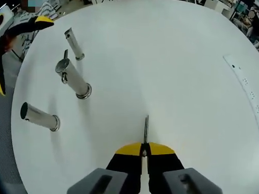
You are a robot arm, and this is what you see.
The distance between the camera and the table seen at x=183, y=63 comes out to 171 mm.
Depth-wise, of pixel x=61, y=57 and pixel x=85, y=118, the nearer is pixel x=85, y=118.
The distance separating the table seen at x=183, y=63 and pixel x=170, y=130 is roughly 121 mm.
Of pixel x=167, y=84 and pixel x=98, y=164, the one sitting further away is pixel x=167, y=84.
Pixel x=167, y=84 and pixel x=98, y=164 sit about 148 mm from each other.
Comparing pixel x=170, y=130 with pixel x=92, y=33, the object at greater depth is pixel x=92, y=33.
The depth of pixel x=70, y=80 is 109 mm.
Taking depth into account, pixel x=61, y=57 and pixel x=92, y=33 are 93 mm apart.
